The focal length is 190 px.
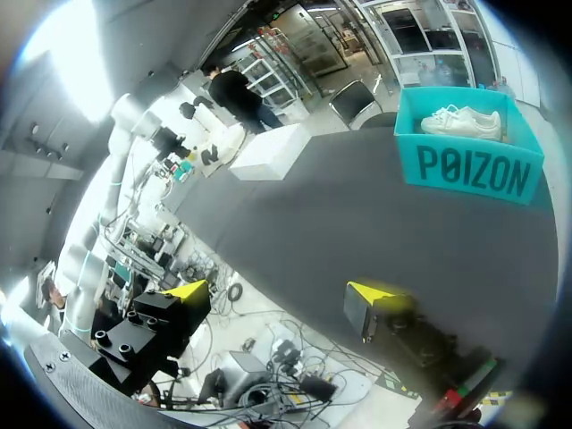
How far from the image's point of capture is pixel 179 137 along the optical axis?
1.858 ft

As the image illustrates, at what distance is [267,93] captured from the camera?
135.72 inches

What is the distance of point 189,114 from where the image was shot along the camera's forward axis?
3826mm

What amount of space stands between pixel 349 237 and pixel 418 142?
0.930 feet

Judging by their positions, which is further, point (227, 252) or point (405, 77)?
point (405, 77)

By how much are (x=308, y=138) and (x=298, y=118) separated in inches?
110.23

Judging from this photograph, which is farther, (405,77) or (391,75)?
(391,75)

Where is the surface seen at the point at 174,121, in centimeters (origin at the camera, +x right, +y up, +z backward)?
(-264.8, 239.3, -379.6)

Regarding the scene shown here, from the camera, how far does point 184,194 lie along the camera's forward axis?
187.9 centimetres

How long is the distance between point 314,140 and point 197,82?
5129mm

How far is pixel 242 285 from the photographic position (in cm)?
169.8

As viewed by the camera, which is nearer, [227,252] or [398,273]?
[398,273]

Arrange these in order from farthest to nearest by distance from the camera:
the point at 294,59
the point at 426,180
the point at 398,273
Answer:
1. the point at 294,59
2. the point at 426,180
3. the point at 398,273

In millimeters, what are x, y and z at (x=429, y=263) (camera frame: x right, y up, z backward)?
(305, -94, -286)

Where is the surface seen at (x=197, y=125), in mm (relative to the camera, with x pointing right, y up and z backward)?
(-2153, 2404, -4231)

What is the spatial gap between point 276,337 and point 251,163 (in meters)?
1.087

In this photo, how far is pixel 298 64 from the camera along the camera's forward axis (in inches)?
111.77

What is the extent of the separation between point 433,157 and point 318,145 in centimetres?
54.8

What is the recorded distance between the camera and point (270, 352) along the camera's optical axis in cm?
102.1

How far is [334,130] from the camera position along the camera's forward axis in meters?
2.297

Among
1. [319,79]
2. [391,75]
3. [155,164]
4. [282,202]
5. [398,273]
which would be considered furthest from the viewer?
[319,79]

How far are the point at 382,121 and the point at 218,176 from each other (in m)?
1.234

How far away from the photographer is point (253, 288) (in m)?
1.602
